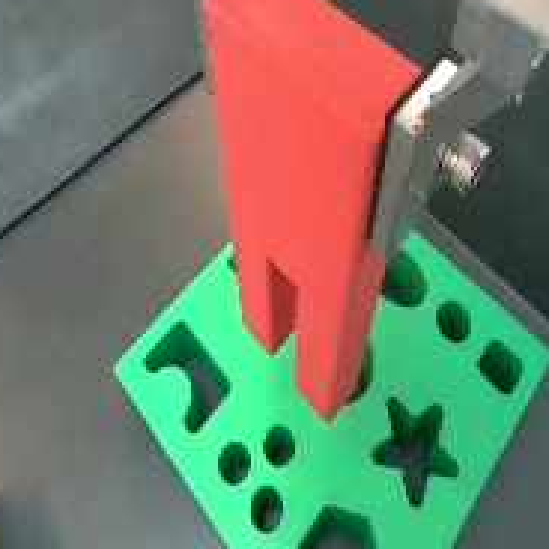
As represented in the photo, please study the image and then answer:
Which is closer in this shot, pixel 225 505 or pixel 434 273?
pixel 225 505

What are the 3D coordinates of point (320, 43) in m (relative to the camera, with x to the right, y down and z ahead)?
(0.012, -0.044, 0.115)

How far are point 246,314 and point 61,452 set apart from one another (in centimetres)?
22.9

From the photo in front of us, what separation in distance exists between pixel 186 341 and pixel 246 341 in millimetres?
58

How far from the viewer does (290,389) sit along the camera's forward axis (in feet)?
1.092

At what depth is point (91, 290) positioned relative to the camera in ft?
1.420

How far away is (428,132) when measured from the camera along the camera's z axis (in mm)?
99

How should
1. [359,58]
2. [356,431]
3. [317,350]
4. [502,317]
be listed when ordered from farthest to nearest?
[502,317]
[356,431]
[317,350]
[359,58]

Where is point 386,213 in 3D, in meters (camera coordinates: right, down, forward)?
(0.028, -0.012, 0.118)

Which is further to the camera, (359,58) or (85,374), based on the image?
(85,374)

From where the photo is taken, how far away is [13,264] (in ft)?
1.477

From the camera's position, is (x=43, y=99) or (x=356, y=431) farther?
(x=43, y=99)

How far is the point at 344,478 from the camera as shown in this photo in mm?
306

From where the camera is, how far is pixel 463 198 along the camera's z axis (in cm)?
41.1

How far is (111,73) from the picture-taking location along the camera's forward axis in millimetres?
501

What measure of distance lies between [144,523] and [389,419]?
0.619 ft

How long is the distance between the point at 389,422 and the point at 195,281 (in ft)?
0.546

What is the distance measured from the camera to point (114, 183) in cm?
48.4

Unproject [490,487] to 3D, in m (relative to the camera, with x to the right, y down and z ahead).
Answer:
(0.160, 0.118, 0.346)

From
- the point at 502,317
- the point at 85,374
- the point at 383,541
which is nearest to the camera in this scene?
the point at 383,541

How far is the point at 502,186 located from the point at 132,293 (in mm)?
330

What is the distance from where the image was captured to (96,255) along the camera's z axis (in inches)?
17.69

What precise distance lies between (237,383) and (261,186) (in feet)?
0.662
